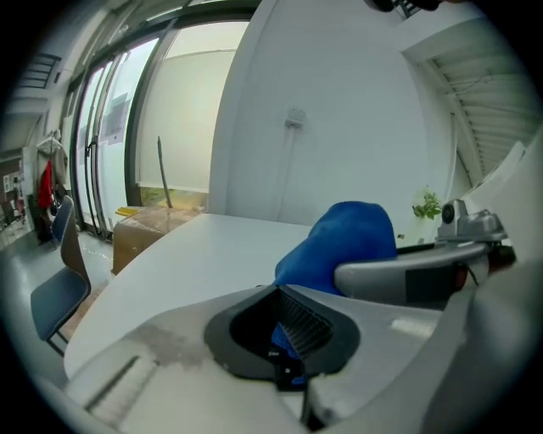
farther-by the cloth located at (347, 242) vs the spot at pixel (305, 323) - 2.5 cm.
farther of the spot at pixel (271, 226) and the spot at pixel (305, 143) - The spot at pixel (305, 143).
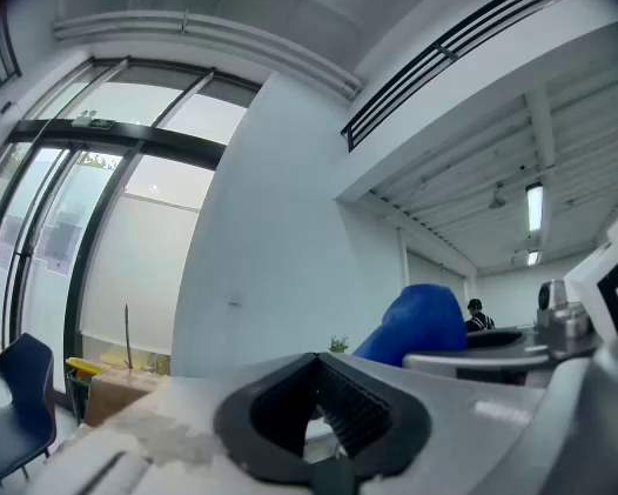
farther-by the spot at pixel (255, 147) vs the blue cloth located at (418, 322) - 139.0 cm.
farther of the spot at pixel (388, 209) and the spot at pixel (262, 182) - The spot at pixel (388, 209).
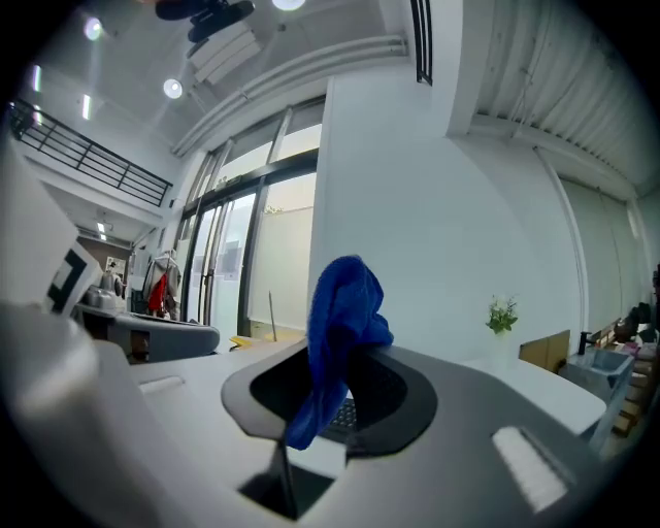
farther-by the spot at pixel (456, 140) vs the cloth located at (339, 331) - 76.7 cm.
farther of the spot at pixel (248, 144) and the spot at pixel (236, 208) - The spot at pixel (248, 144).
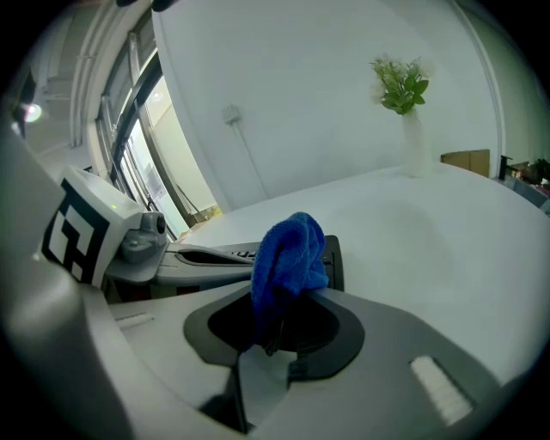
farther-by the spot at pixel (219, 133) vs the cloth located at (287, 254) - 55.1 cm.
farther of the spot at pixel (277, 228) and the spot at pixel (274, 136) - The spot at pixel (274, 136).
